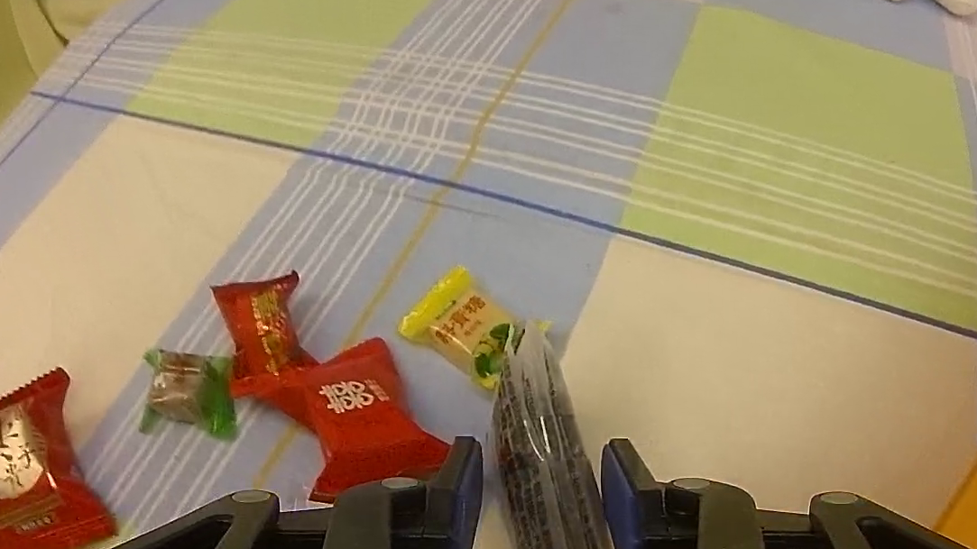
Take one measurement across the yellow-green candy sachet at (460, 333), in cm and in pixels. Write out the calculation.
True size ≈ 2.5 cm
Edge pixels: (444, 358), (486, 295)
Size in the image = √((486 - 444)² + (358 - 295)²) = 76 px
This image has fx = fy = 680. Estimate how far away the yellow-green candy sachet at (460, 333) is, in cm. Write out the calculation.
Depth = focal length · true size / size in the image = 680 · 2.5 / 76 = 22.4 cm
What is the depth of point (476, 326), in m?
0.220
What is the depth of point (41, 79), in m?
0.378
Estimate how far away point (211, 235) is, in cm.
27.0
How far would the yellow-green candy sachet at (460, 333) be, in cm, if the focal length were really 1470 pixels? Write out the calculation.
Depth = focal length · true size / size in the image = 1470 · 2.5 / 76 = 48.4 cm
